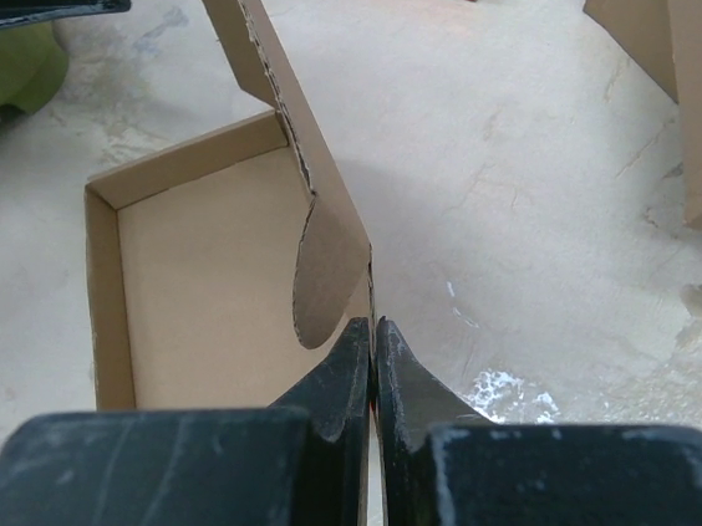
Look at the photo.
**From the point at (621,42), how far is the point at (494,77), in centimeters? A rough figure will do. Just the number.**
9

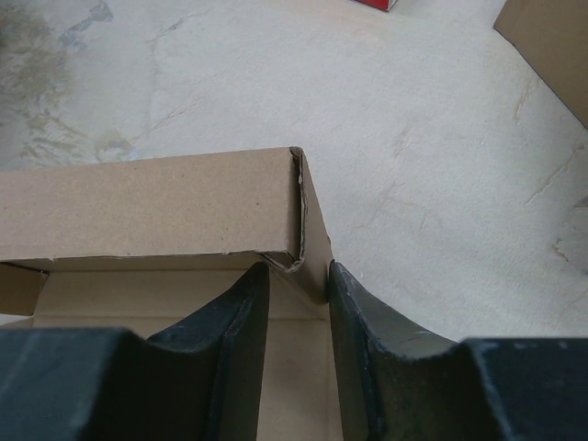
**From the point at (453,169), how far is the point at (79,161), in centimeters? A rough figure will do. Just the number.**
27

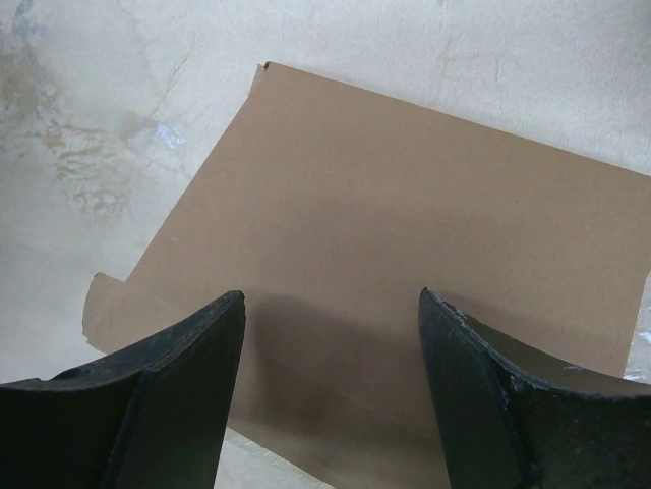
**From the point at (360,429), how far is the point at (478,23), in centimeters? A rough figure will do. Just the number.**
21

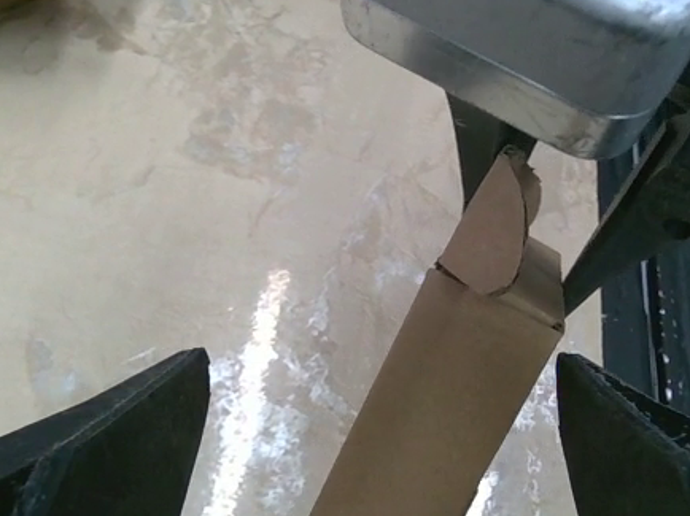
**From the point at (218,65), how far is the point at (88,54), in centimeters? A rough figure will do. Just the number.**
9

